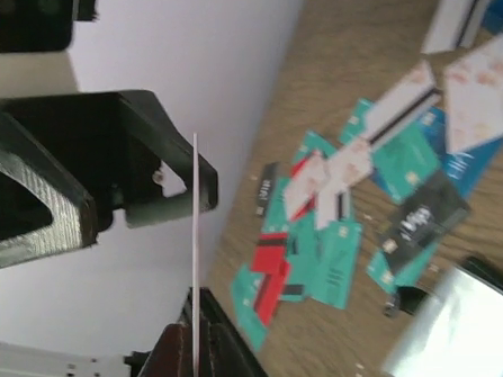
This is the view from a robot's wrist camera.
Longest visible extent of the teal card at (331, 285)? 3.4 in
Report the depth value at the teal card at (331, 285). 17.6 in
